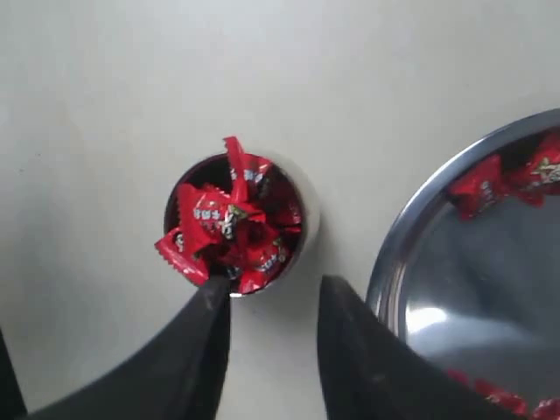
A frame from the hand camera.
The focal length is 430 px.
Q1. Tell me the distance between the camera and the point at (57, 301).
A1. 0.290 meters.

Q2. How far from the camera would you say the point at (409, 116) is?
A2. 0.255 meters.

Q3. the depth at the point at (363, 141)?
A3. 0.259 meters.

Q4. How far off is the point at (409, 116) from the point at (299, 238)?
A4. 0.112 meters.

Q5. Compute the depth of the point at (299, 238) in camera coordinates.
A5. 0.195 meters.

Q6. Work out how far the point at (100, 324) is from the camera's viewpoint.
A6. 0.286 meters.

Q7. At what distance from the camera does the point at (485, 73) appear?
A7. 0.249 meters.

Q8. What's the range from the camera to the point at (495, 135)?
A8. 0.216 meters.

